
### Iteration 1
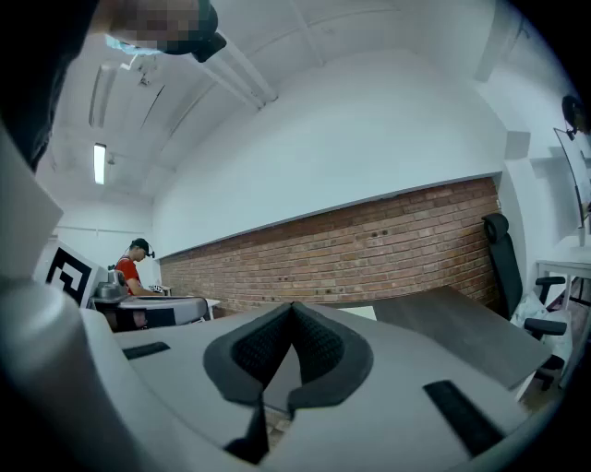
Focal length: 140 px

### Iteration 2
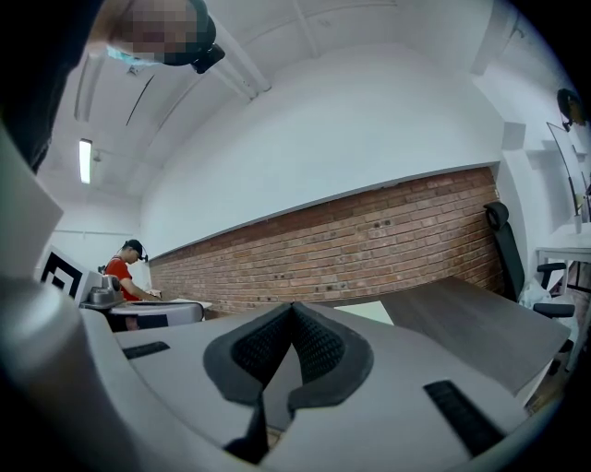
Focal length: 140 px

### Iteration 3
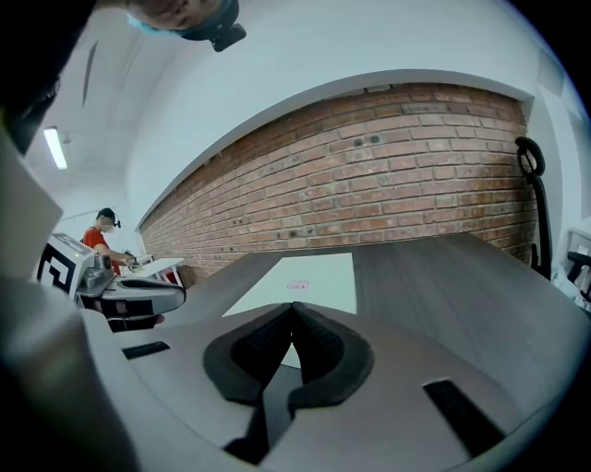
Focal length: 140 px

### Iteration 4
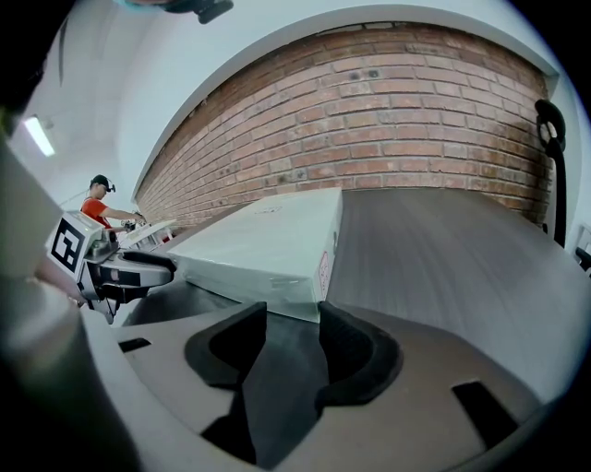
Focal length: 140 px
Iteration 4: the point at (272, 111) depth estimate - 488 millimeters
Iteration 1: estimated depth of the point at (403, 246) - 782 millimeters
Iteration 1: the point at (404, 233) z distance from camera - 782 millimeters
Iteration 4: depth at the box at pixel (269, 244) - 125 millimeters
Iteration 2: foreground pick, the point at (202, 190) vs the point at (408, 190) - The point at (408, 190)
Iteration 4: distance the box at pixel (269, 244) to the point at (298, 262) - 35 millimeters
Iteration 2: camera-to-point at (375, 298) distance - 746 millimeters
